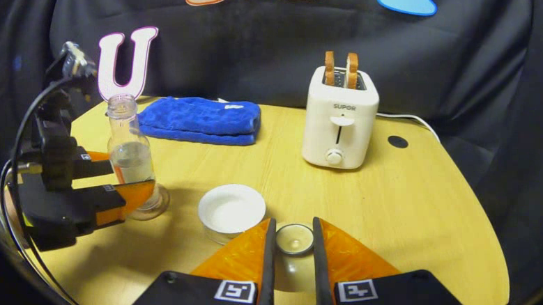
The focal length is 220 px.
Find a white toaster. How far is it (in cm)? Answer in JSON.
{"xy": [342, 108], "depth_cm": 36.1}
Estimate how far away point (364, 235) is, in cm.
28.6
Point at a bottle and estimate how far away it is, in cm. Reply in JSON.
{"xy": [129, 150], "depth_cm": 21.6}
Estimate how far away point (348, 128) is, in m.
0.375
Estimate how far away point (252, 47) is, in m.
0.593
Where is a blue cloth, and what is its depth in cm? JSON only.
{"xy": [191, 118], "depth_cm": 53.0}
